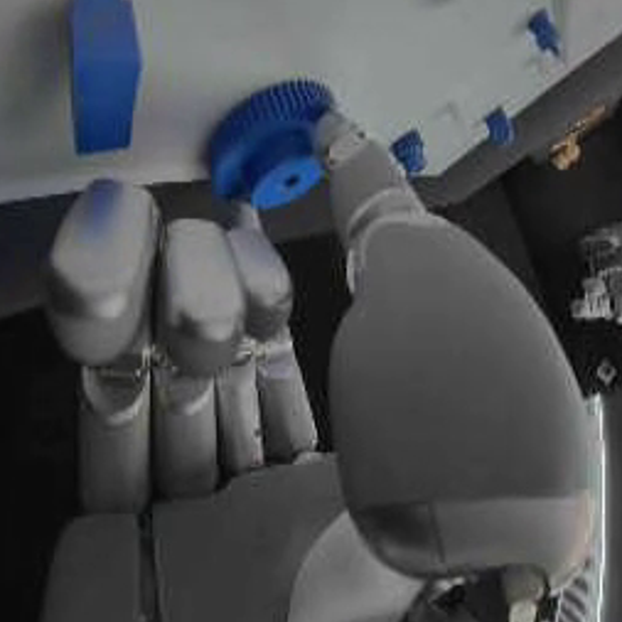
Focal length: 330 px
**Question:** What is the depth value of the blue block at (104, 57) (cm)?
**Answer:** Estimated at 4.3 centimeters.

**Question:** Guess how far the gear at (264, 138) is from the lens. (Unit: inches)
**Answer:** It's about 4.4 inches away.

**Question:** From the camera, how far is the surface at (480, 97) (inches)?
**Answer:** Maybe 7.8 inches.

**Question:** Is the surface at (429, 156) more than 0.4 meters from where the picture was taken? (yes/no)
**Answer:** No.

